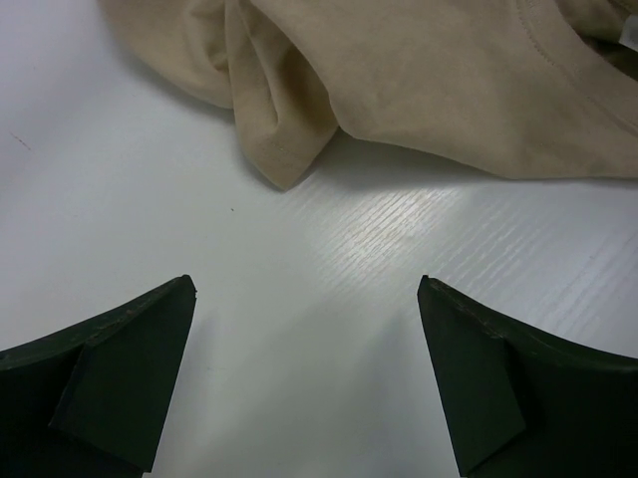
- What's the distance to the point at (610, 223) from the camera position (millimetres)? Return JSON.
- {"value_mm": 196}
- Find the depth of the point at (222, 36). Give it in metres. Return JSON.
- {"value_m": 0.202}
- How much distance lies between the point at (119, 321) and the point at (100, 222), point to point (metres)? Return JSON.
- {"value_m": 0.127}
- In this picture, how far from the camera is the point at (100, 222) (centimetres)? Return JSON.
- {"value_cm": 20.4}
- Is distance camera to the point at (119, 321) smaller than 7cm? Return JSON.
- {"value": false}
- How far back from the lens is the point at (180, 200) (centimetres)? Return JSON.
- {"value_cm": 20.6}
